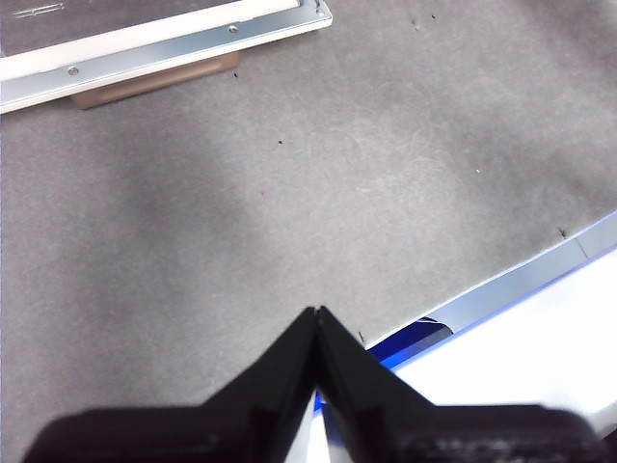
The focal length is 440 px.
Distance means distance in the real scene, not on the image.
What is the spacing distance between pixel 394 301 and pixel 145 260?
0.637 ft

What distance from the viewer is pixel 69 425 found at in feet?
0.181

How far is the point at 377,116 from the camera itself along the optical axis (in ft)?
1.292

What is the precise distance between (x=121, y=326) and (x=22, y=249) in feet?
0.293

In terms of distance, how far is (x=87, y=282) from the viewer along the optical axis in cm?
31.3

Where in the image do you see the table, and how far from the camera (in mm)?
(289, 192), 359 mm

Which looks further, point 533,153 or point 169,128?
point 533,153

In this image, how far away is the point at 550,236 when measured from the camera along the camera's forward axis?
1.289 ft

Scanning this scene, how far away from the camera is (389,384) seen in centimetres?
8.5

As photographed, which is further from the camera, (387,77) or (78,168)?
(387,77)

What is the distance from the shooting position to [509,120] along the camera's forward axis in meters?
0.419

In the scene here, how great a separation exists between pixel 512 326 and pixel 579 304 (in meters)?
0.071

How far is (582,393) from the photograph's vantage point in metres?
0.365

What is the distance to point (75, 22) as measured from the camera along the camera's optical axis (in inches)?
14.39

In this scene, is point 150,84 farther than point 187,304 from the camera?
Yes

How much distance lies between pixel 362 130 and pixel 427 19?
145 millimetres

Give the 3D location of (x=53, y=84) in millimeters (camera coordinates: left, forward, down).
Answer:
(180, 302, -102)

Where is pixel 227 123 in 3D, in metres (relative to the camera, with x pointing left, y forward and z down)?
(0.074, 0.366, -0.090)
